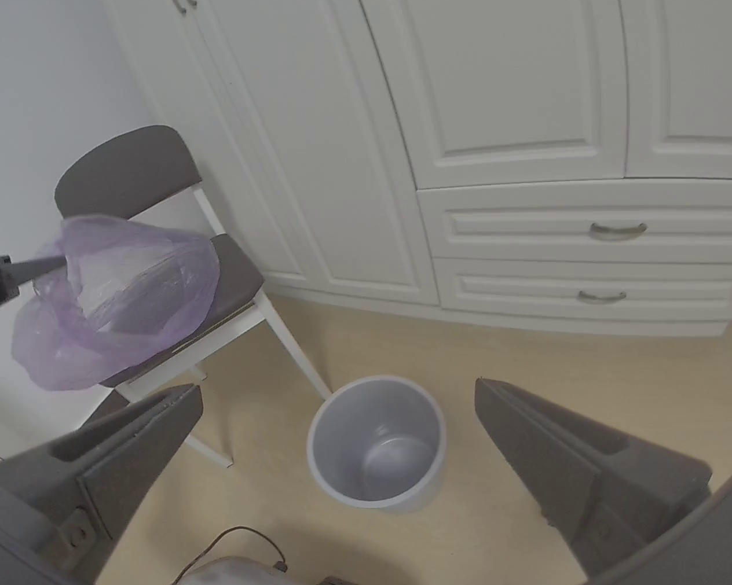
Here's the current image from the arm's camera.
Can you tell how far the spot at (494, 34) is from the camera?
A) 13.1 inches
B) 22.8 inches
A)

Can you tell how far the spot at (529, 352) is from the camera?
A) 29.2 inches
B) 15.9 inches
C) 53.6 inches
A)

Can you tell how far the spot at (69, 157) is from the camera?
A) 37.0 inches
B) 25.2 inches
B)

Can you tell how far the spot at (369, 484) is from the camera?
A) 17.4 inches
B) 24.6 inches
B)

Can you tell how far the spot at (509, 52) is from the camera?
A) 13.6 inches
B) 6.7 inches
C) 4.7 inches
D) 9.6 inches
A)

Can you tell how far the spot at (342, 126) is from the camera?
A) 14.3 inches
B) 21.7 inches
B)

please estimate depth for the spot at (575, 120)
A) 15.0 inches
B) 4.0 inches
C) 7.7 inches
A)

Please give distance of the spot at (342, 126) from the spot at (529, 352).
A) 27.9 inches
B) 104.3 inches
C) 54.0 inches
A)

